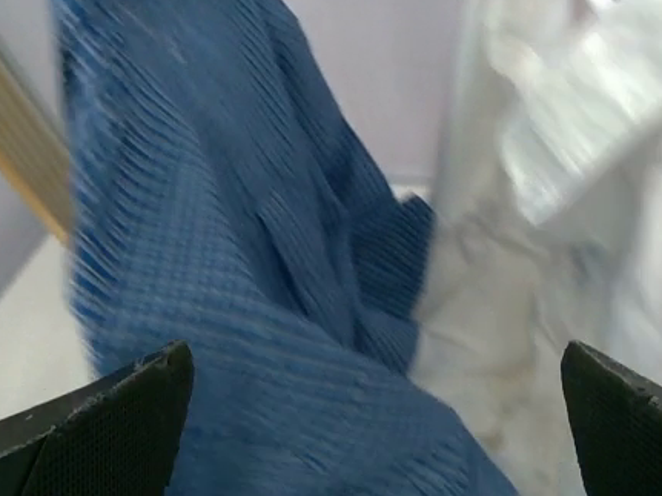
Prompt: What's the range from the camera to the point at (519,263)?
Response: approx. 54.3 centimeters

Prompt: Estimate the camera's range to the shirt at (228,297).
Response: approx. 22.6 centimeters

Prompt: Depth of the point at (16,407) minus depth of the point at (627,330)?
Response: approx. 50.0 centimeters

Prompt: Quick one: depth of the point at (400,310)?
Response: approx. 58.0 centimeters

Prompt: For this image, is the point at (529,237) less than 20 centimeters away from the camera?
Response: no

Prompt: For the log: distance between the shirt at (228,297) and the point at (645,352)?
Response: approx. 15.4 centimeters

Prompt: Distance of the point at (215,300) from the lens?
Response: approx. 22.4 centimeters

